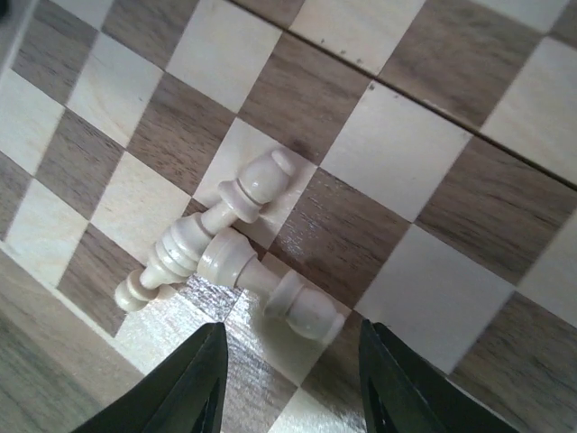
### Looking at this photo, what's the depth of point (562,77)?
About 8.7 centimetres from the camera.

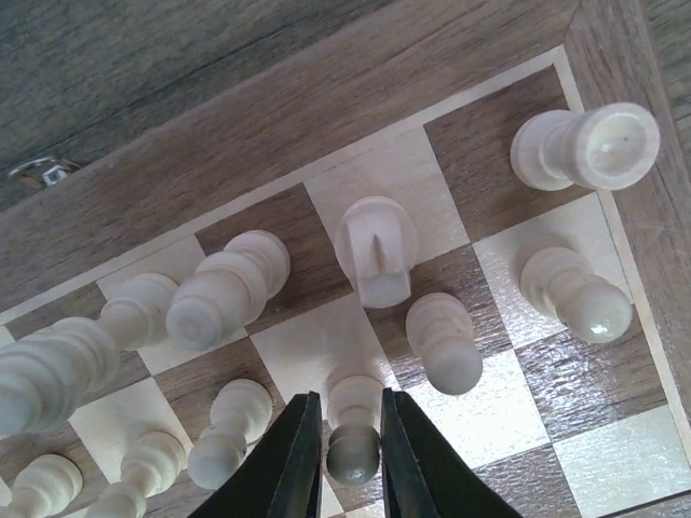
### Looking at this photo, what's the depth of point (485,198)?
About 9.9 centimetres from the camera.

